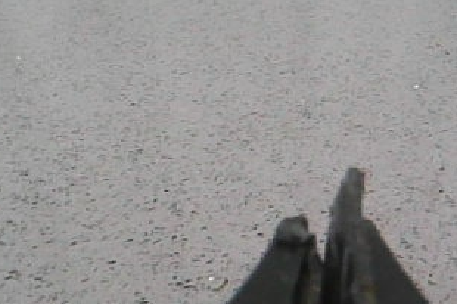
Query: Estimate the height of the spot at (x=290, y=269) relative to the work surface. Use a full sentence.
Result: The spot at (x=290, y=269) is 3.8 in above the work surface.
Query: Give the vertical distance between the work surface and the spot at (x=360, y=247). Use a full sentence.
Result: Measured up from the work surface, the spot at (x=360, y=247) is at 3.8 in.
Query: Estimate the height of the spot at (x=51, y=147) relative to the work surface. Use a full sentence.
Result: Measured up from the work surface, the spot at (x=51, y=147) is at 0.0 in.
